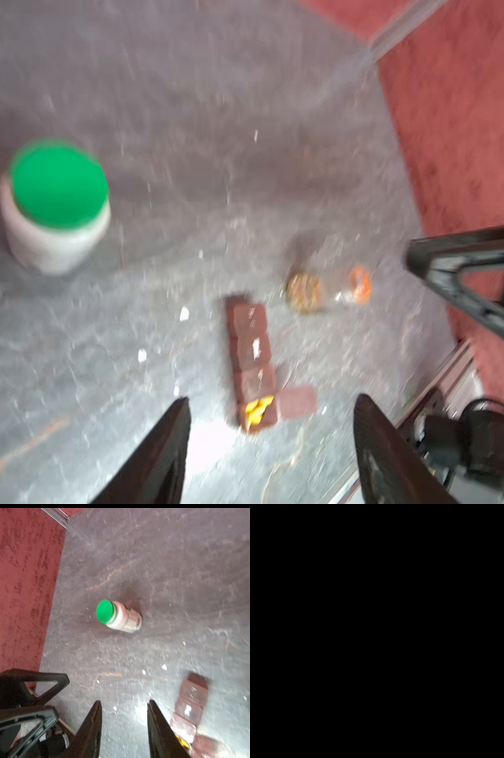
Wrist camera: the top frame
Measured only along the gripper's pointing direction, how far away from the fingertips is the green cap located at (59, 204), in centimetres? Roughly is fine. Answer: Estimated 7 cm.
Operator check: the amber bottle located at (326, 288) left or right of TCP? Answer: Right!
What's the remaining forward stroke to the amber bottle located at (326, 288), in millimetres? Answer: The amber bottle located at (326, 288) is 201 mm ahead.
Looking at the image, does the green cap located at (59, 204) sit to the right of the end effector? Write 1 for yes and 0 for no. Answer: 0
